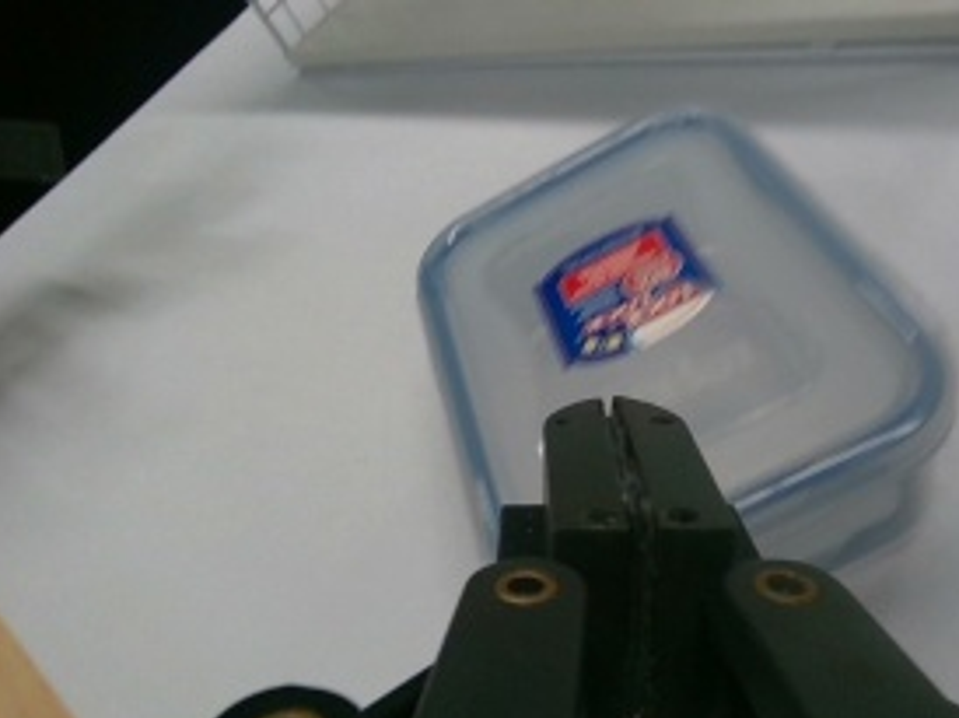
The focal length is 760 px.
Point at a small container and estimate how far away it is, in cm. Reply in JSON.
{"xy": [656, 281], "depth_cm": 16.7}
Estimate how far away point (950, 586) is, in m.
0.158
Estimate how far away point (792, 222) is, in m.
0.162
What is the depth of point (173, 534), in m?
0.269
